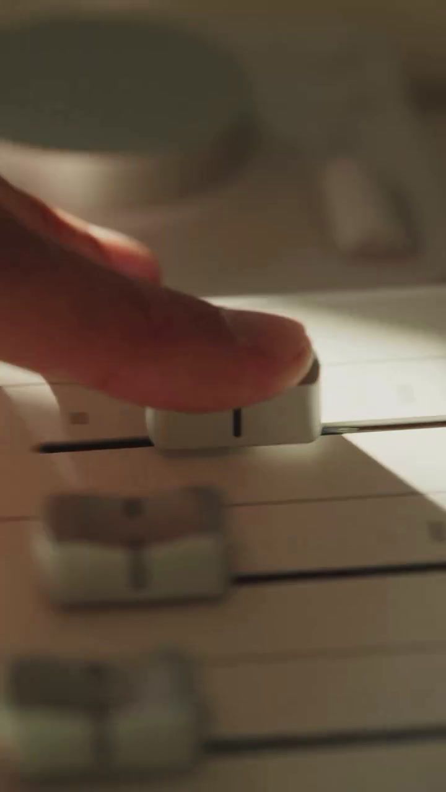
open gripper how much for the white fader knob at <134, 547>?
0.012 m.

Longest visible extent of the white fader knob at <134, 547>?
0.023 m.

